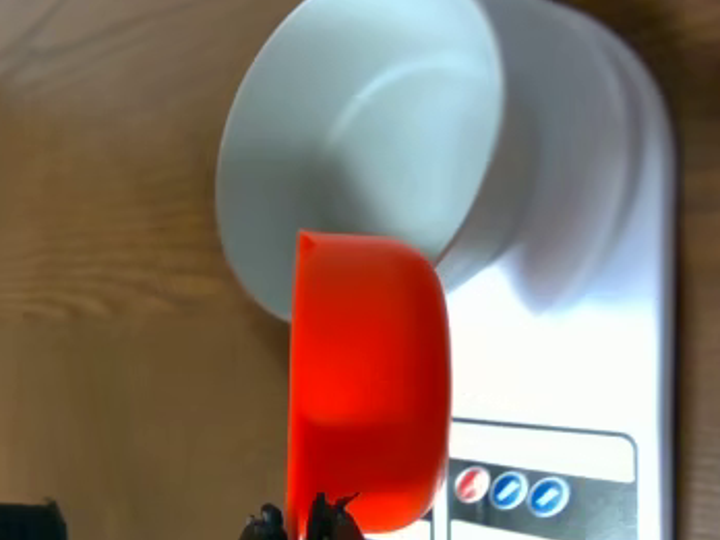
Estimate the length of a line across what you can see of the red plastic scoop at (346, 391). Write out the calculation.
True size ≈ 2.7 cm
Edge pixels: (289, 389), (449, 395)
Size in pixels = √((449 - 289)² + (395 - 389)²) = 160 px
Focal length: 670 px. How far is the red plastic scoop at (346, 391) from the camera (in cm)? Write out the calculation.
Distance from the camera = focal length × true size / size in pixels = 670 × 2.7 / 160 = 11.3 cm
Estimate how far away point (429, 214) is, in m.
0.247
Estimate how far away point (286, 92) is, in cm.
25.7
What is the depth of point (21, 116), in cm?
60.5
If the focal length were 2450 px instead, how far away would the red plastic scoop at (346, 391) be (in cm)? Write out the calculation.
Distance from the camera = focal length × true size / size in pixels = 2450 × 2.7 / 160 = 41.3 cm
